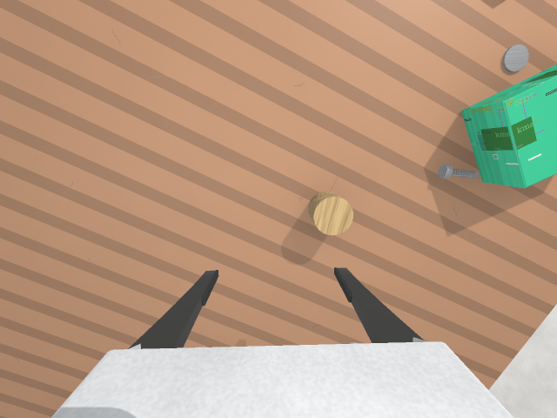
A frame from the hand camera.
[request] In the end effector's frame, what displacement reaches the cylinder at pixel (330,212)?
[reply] Right: 4.0 centimeters; up: 2.4 centimeters; forward: 4.6 centimeters
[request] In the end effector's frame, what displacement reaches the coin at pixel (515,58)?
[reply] Right: 18.1 centimeters; up: 13.8 centimeters; forward: 7.1 centimeters
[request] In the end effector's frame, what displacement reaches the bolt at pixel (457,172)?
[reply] Right: 14.5 centimeters; up: 5.3 centimeters; forward: 6.6 centimeters
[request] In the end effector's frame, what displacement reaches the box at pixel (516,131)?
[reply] Right: 15.9 centimeters; up: 8.1 centimeters; forward: 3.6 centimeters
